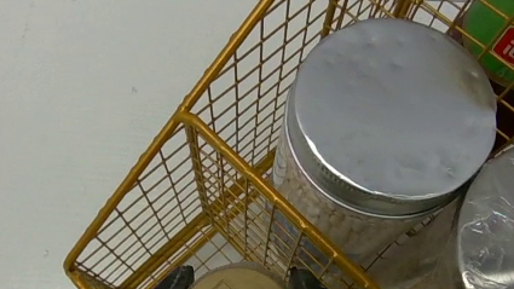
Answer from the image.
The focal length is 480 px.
Prompt: The silver lid at (x=391, y=115): how wide? [centimeters] Write numbers in words.
Response: five centimetres

Prompt: What depth does the camera see the silver lid at (x=391, y=115) at? [centimeters] Write numbers in words.
Response: thirteen centimetres

